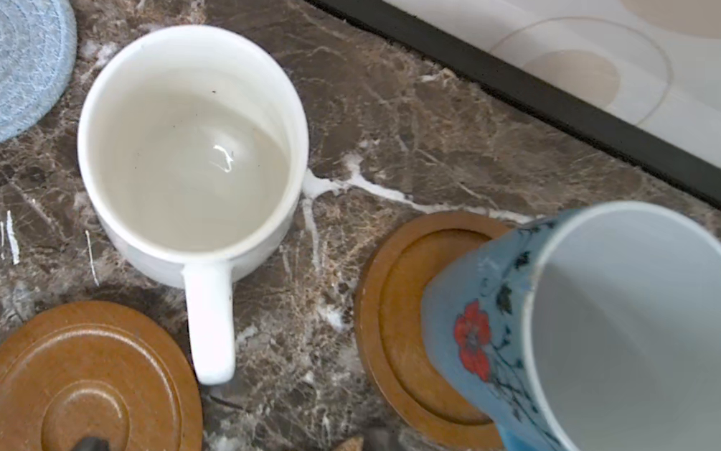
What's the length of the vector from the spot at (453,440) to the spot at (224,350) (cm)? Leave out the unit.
13.8
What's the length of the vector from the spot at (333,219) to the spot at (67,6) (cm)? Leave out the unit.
18.4
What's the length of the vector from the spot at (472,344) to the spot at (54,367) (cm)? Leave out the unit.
18.3
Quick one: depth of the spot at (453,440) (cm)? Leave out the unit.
26.0
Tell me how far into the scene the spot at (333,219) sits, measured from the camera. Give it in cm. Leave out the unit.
26.8
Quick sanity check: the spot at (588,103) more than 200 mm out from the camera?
Yes.
